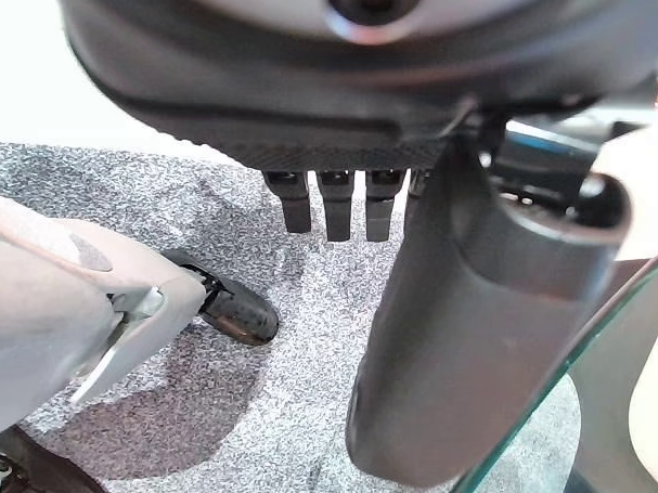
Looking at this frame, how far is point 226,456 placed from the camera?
45.8 cm

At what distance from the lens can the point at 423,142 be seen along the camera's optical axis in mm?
61

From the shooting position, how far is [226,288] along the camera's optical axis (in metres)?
0.443

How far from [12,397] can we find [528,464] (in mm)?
271

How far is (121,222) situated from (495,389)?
505mm

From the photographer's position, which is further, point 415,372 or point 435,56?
point 415,372

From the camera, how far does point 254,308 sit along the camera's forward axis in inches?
18.18

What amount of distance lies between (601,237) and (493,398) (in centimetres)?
3.7

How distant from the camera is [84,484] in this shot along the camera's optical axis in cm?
40.2

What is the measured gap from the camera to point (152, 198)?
0.469 meters

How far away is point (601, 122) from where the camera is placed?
4.8 cm

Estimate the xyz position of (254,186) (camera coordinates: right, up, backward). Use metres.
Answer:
(-0.111, 0.088, -0.501)

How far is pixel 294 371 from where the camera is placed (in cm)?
49.0

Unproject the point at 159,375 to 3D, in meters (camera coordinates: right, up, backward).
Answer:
(-0.226, -0.174, -0.452)

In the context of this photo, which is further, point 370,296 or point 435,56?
point 370,296

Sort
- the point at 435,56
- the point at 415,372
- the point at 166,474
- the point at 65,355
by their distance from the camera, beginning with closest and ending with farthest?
the point at 435,56, the point at 415,372, the point at 65,355, the point at 166,474

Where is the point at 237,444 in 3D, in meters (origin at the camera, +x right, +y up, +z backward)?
(-0.127, -0.279, -0.463)

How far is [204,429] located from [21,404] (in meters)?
0.384

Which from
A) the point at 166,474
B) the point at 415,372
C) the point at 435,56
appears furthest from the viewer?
the point at 166,474

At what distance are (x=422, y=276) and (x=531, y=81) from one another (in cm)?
3.5

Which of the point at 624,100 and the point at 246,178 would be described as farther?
the point at 246,178

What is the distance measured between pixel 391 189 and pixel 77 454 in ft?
1.717

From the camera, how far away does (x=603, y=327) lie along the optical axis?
216mm
